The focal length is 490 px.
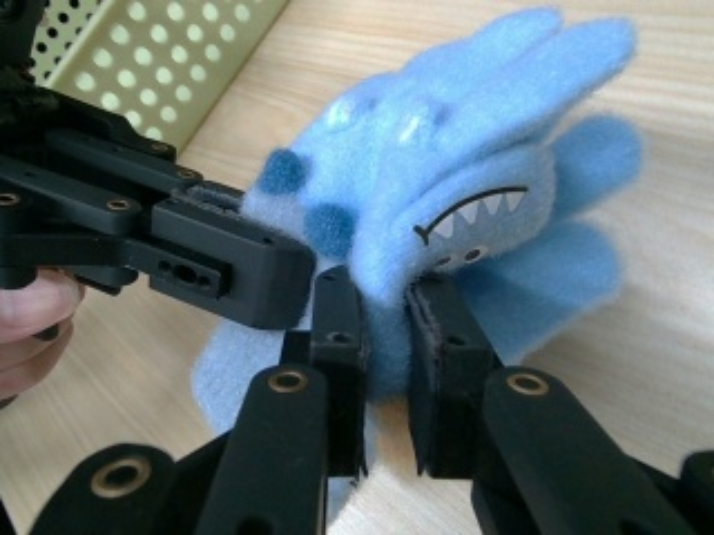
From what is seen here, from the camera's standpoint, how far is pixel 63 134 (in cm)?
13.8

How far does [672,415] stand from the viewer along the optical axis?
5.44 inches

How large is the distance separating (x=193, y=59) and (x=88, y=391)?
0.640ft

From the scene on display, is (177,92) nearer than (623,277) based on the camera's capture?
No

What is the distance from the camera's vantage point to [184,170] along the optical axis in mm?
140

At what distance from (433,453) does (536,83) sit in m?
0.066

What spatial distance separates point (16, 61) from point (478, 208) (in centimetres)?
15.5

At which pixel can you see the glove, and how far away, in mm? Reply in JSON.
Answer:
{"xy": [460, 181], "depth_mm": 89}

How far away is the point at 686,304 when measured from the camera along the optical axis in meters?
0.147

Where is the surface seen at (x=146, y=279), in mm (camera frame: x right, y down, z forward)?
(-118, 7, 265)

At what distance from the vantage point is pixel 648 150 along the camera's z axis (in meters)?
0.169

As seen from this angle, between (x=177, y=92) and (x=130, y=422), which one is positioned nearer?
(x=130, y=422)

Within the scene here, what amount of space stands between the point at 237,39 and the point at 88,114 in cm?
16.4

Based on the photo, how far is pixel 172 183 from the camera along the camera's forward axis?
134 mm

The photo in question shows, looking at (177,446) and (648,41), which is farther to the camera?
(177,446)

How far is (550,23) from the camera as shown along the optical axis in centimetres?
9.8

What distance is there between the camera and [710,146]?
6.31 inches

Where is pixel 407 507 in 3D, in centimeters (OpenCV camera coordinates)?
(1.6, 7.9, 16.0)
